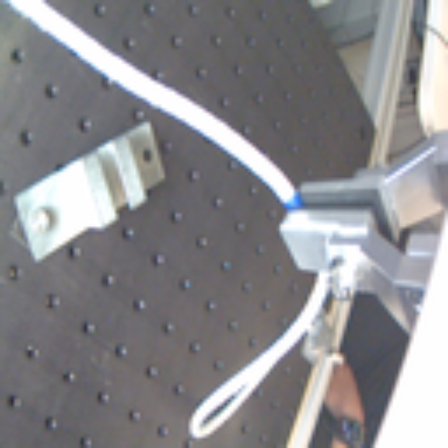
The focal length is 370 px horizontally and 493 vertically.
Figure out the length of the metal bracket located at 89,194. Use cm.
=> 8.8
What's the straight distance from the black pegboard located at 113,341 over to the metal bracket located at 89,194 (cm)?
=> 7.5
In terms of depth, which comes first from the camera: the black pegboard located at 113,341 or the metal bracket located at 89,194?
=> metal bracket
